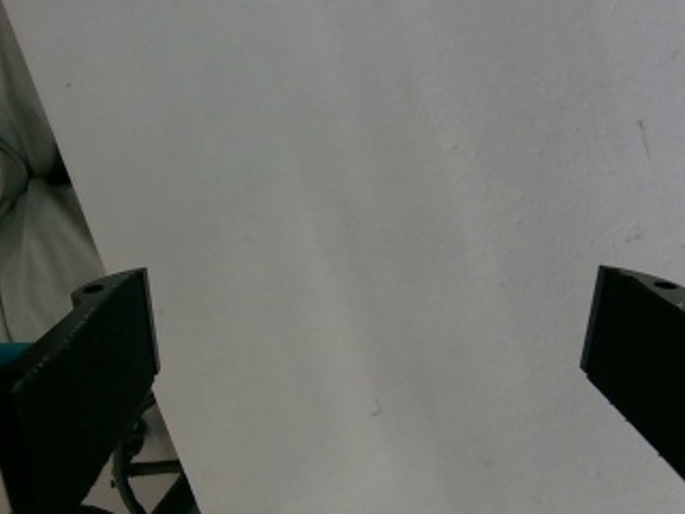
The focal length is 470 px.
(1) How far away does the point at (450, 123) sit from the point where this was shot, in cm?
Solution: I'd say 18.8 centimetres.
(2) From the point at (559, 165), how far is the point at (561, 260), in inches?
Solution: Just about 1.5 inches.
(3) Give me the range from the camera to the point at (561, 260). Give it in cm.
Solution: 18.9 centimetres, roughly.
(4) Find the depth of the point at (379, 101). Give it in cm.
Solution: Its depth is about 19.0 centimetres.
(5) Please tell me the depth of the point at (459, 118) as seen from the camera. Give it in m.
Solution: It's 0.188 metres away.
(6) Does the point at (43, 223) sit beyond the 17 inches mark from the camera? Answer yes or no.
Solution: No
